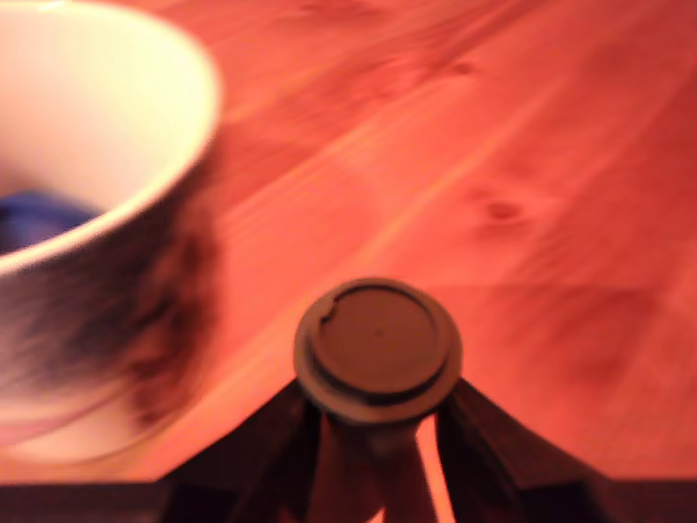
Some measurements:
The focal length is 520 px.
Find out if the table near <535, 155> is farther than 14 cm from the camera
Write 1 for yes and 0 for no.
1

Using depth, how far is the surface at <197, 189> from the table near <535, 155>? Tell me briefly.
Somewhere around 17.7 cm.

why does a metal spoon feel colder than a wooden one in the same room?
metal conducts heat away from your hand faster than wood does.

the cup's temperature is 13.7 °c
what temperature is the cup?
13.7 °c

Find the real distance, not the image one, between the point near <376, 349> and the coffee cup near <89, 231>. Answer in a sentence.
I'd say 5.3 cm.

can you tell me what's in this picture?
a blurry close-up of a wooden surface in reddish light, with a cup holding something blue on the left and a round brownish cap-like object between dark gripper parts at the bottom.

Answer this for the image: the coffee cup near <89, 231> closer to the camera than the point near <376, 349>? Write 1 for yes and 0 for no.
1

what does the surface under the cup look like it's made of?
it looks like it's made of wood.

